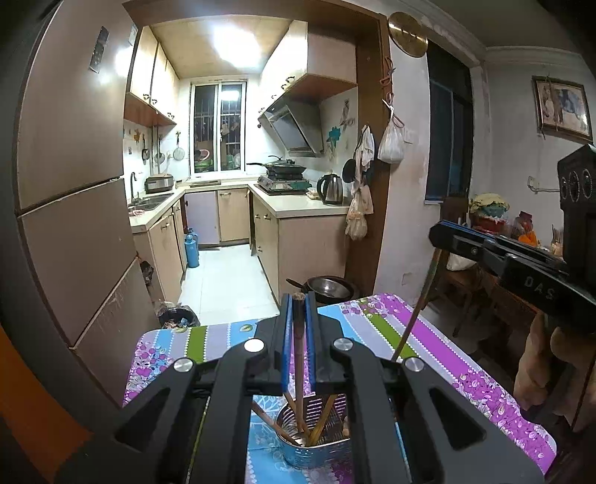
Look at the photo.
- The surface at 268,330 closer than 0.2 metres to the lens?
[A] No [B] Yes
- B
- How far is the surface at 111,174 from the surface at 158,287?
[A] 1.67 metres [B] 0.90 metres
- B
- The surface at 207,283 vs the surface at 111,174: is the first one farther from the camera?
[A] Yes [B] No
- A
